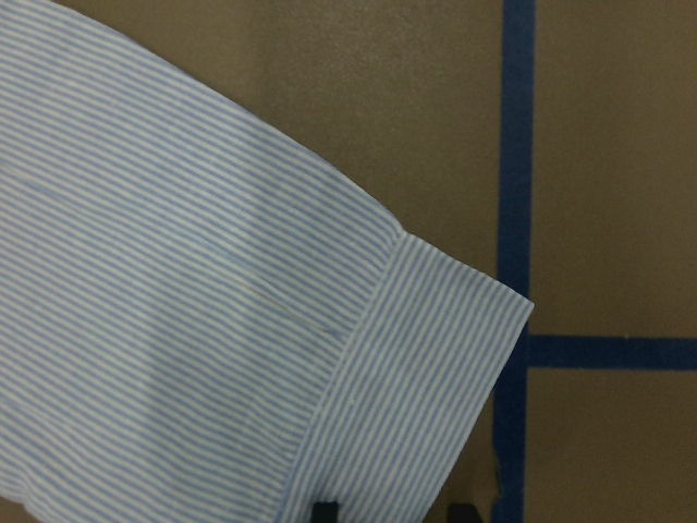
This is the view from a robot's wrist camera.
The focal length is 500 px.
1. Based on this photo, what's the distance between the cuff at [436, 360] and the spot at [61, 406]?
11.1 centimeters
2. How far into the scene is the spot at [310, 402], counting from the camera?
14.8 centimeters
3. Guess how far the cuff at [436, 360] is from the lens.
14.9 centimeters
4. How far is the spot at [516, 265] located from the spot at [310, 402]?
7.4 centimeters
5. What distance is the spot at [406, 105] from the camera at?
15.4 centimeters
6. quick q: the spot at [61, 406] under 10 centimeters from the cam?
no
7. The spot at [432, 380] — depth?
14.8 centimeters
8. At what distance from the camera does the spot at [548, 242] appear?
15.2 centimeters
